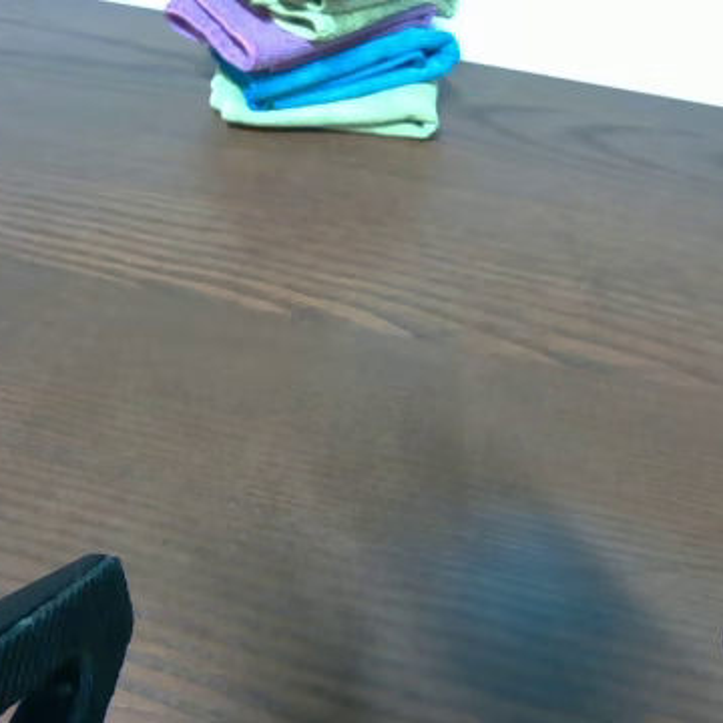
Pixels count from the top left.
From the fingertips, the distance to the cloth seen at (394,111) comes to 41 centimeters.
